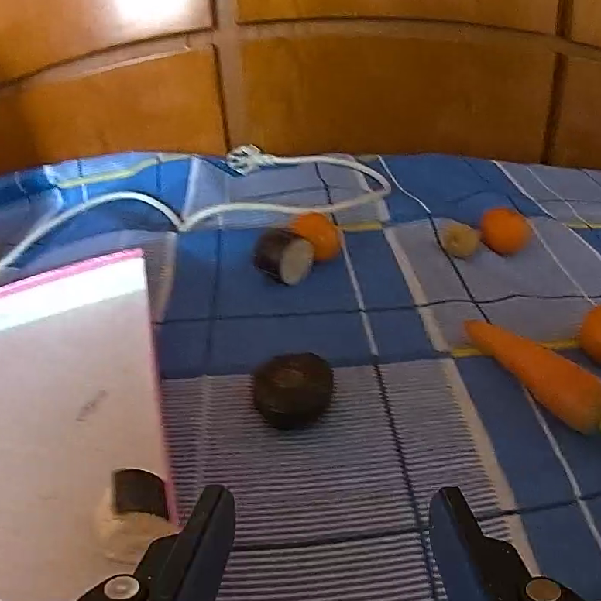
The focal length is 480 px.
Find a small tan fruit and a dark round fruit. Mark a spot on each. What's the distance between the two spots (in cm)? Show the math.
Small tan fruit: pixel (460, 238), depth: about 33.4 cm
Dark round fruit: pixel (292, 389), depth: about 22.0 cm
Gap in the image plane: about 15.6 cm
Depth gap = 33.4 - 22.0 = 11.4 cm
Straight-line distance = sqrt(gap in the image plane^2 + depth gap^2) = sqrt(15.6^2 + 11.4^2) = 19.3 cm
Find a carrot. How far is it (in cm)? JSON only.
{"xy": [541, 374], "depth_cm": 23.1}
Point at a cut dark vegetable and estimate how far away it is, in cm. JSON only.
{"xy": [286, 255], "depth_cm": 30.1}
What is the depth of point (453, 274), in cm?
32.8
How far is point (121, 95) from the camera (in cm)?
40.2
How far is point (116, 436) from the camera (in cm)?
21.7
